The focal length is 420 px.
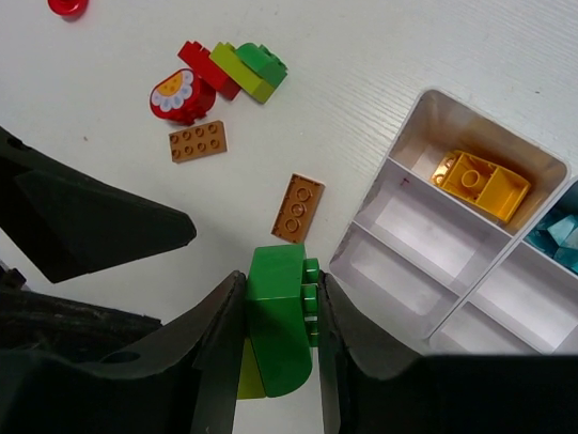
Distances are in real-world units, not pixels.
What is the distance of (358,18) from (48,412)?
42.8 centimetres

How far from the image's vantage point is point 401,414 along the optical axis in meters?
0.037

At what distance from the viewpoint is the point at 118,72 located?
501 mm

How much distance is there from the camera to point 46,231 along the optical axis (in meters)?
0.184

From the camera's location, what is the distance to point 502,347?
0.345 m

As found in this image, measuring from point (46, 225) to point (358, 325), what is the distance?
15.1 cm

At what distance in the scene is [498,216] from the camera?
0.288 meters

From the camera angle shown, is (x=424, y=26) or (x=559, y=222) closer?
(x=559, y=222)

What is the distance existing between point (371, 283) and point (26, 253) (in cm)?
28.1

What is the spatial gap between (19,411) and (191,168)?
443 millimetres

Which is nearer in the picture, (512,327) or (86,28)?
(512,327)

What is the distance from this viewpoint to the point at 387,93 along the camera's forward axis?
391 millimetres

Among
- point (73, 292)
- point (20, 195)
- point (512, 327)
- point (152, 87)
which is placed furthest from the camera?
point (73, 292)

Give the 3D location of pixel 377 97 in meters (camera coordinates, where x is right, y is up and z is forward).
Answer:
(0.083, 0.111, 0.394)

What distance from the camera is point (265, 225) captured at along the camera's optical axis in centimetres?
43.0

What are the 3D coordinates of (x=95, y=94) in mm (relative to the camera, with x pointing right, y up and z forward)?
(-232, 147, 513)

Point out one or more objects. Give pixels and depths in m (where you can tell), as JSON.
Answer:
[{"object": "lime brick", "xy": [246, 381]}, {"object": "orange brick", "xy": [482, 183], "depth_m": 0.298}, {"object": "red brick", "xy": [199, 63], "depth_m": 0.426}, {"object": "white six-compartment tray", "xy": [387, 183]}, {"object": "dark green brick", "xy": [278, 314], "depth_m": 0.134}]

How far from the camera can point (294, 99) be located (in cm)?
42.3
